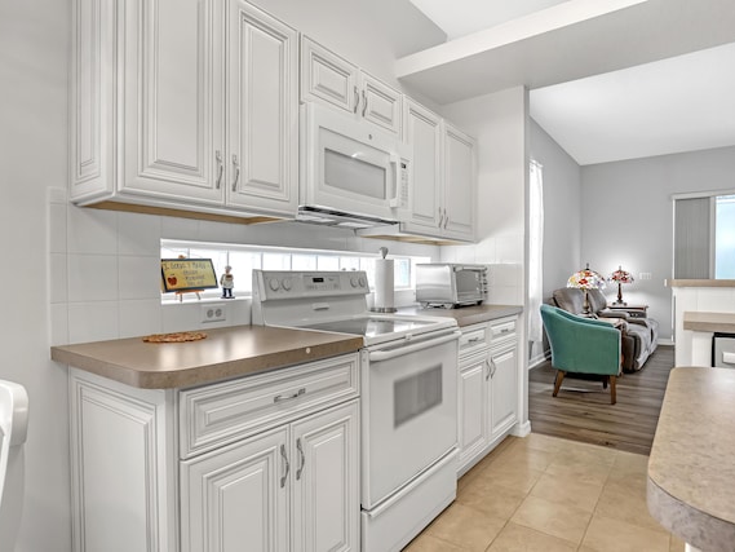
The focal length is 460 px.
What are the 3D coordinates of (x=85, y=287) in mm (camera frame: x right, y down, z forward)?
(-952, 39, 1542)

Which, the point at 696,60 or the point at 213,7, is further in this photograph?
the point at 696,60

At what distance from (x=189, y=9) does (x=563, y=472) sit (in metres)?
2.84

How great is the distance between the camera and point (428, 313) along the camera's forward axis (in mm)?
2691

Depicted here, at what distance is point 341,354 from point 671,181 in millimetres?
7448

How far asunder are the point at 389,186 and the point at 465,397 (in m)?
1.20

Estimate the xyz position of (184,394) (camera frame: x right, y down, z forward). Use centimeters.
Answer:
(-46, 30, 115)

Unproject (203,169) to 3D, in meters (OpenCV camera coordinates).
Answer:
(-0.55, -0.36, 1.55)

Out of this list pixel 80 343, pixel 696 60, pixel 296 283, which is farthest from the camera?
pixel 696 60

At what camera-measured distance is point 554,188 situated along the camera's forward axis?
633 cm

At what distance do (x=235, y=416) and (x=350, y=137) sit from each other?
4.41 feet

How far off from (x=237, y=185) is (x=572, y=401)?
143 inches

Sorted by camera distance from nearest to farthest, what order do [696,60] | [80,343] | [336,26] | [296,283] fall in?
[80,343], [296,283], [336,26], [696,60]

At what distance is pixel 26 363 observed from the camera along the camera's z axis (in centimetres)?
142

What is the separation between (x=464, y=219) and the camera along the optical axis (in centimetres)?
321

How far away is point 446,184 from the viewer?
298cm

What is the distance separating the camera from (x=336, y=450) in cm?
159

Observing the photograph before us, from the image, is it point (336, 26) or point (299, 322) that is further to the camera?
point (336, 26)

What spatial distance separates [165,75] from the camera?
4.68 ft

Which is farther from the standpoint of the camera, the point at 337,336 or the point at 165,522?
the point at 337,336

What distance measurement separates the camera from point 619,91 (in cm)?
466

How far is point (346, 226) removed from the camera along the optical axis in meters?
2.57

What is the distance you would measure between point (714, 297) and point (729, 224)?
5.79 metres
